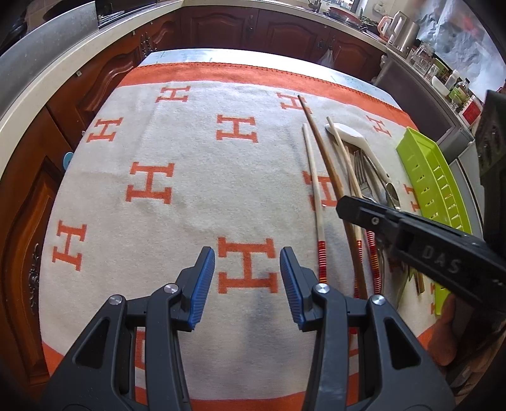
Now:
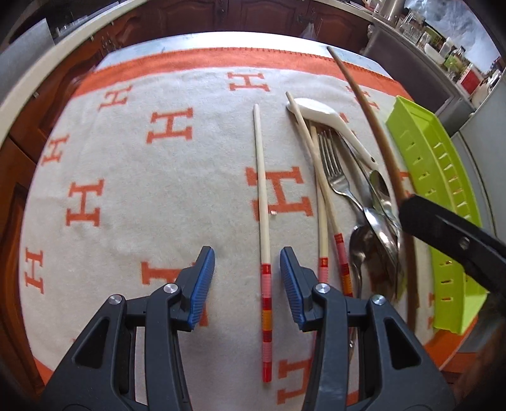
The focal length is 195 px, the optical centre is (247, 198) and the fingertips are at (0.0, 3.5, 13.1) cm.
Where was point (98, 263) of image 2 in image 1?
[168, 238]
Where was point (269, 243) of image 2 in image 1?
[323, 227]
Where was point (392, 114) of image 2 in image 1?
[402, 142]
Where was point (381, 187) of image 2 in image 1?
[393, 196]
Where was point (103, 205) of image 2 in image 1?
[175, 186]
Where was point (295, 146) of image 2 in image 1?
[334, 160]
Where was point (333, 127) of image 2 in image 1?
[360, 148]
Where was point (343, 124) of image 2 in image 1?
[368, 146]
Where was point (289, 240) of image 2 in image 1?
[335, 227]
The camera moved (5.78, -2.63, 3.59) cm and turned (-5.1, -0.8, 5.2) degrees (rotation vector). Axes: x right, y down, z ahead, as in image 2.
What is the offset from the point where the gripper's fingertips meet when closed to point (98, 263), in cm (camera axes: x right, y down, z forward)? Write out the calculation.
In image 1: (168, 238)
Lens distortion: too large to triangulate
Depth by eye ≈ 11.4 cm
Right of the camera ≈ -11.8 cm
Down from the camera ≈ 5.1 cm
From the fingertips = (right, down, depth) − fingertips = (-11.8, 5.1, 11.4) − (0.0, 3.5, 13.1) = (-11.8, 1.6, -1.7) cm
Between the fingers? no
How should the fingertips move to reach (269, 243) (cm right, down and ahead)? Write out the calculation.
In image 1: (323, 227)
Lens distortion: too large to triangulate
Depth by eye ≈ 13.3 cm
Right of the camera = (x − centre x) × depth / focal length = (269 − 247) × 13.3 / 195 = 1.5 cm
Down from the camera = (y − centre y) × depth / focal length = (243 − 198) × 13.3 / 195 = 3.1 cm
From the fingertips = (right, down, depth) − fingertips = (1.5, 3.1, 13.3) − (0.0, 3.5, 13.1) = (1.5, -0.4, 0.2) cm
Between the fingers? yes
